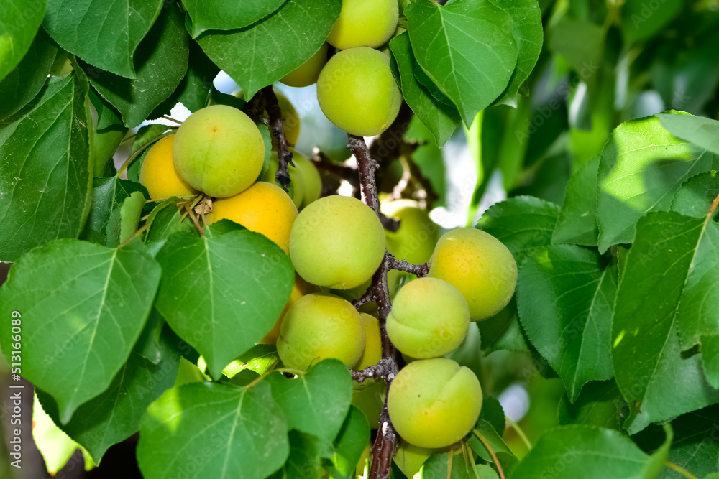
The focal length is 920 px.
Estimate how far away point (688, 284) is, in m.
0.364
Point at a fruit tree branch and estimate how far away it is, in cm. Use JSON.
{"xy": [278, 136], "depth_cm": 42.7}
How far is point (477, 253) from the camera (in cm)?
38.8
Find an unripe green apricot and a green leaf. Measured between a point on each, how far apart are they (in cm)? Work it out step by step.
Unripe green apricot: pixel (336, 243), depth ~ 36.1 cm
Green leaf: pixel (569, 312), depth ~ 41.3 cm
Difference across the image ~ 10.8 cm
Depth difference = 41.3 - 36.1 = 5.2 cm
Straight-line distance = sqrt(difference across the image**2 + depth difference**2) = sqrt(10.8**2 + 5.2**2) = 12.0 cm
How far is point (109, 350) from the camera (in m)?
0.331
